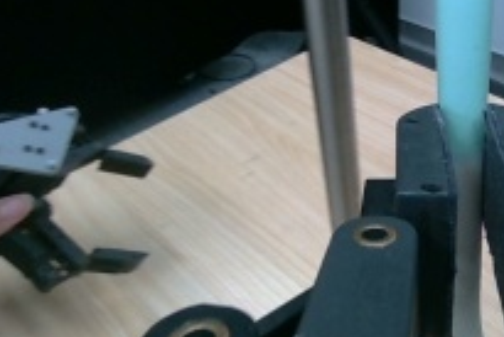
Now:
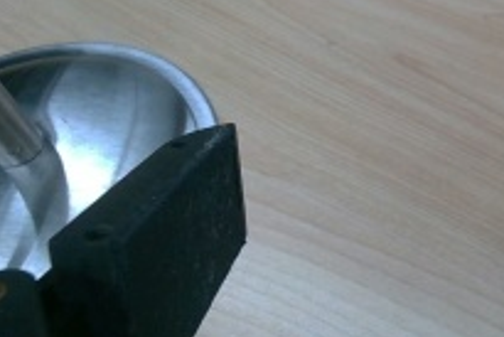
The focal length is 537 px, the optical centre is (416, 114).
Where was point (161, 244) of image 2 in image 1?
on the gripper
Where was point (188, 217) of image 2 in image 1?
on the gripper
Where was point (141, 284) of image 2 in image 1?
on the gripper
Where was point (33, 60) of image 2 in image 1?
hidden
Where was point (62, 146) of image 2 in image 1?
out of view
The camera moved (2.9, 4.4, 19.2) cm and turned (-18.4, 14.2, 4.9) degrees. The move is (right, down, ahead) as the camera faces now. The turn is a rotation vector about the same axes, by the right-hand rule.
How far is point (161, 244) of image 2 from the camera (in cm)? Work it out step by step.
Same point in image 1: it moves with the camera, so can't triangulate
Estimated depth ≈ 7.0 cm
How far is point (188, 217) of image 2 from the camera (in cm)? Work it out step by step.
Same point in image 1: it moves with the camera, so can't triangulate
Estimated depth ≈ 7.7 cm
